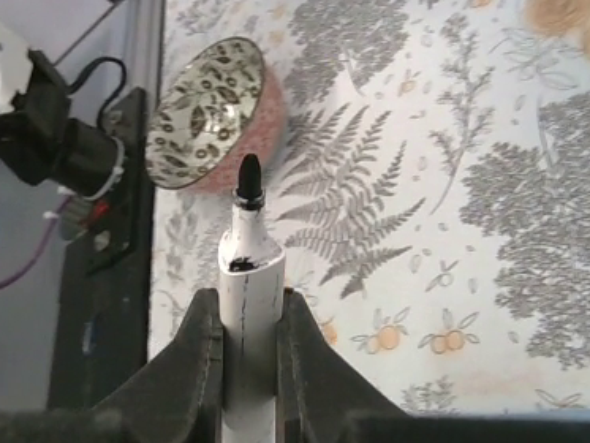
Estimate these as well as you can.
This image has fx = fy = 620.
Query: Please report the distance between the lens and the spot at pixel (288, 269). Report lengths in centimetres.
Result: 38.9 centimetres
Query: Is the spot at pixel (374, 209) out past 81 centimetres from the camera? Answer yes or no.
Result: no
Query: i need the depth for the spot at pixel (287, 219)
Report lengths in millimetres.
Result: 409 millimetres
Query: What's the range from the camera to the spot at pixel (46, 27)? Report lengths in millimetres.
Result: 809 millimetres
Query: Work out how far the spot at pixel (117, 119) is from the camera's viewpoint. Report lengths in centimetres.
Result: 63.0 centimetres
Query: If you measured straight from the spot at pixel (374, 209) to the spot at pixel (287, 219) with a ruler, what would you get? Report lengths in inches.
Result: 2.7 inches
